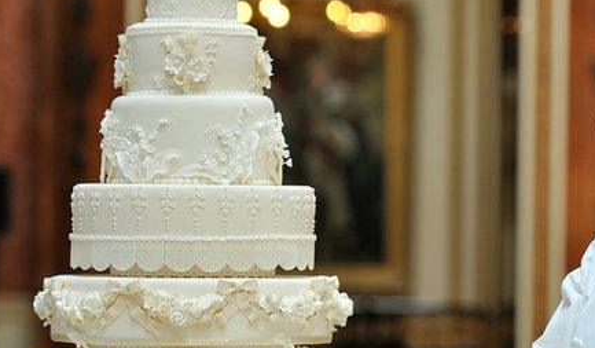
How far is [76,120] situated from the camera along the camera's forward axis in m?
11.0

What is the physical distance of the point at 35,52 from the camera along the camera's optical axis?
464 inches

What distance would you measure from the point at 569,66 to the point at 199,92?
20.8ft

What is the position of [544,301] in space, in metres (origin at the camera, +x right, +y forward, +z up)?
(1.53, 10.98, -0.79)

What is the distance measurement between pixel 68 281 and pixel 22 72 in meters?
7.24

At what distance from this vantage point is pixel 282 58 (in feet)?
53.8

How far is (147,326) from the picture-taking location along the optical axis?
4749 mm

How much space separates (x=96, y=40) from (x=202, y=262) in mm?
6408

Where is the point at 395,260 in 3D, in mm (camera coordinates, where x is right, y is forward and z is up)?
(903, 16538, -801)

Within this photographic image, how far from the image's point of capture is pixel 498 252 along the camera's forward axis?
12.5 metres

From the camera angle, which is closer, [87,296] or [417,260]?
[87,296]

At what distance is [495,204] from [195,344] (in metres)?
10.4

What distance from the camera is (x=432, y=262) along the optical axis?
54.7 ft

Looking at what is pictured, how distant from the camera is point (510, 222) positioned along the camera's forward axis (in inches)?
456

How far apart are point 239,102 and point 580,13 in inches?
252

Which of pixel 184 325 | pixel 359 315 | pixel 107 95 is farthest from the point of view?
pixel 359 315

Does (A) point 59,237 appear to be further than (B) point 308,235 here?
Yes

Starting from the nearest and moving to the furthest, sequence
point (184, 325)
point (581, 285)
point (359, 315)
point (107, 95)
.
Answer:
point (581, 285) < point (184, 325) < point (107, 95) < point (359, 315)

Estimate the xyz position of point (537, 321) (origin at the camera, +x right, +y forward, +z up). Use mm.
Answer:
(1483, 10960, -907)

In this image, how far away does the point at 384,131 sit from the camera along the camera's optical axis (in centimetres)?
1658

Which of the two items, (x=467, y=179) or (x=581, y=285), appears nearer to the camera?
(x=581, y=285)

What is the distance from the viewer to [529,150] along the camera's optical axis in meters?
11.0

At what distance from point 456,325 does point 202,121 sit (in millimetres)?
10169
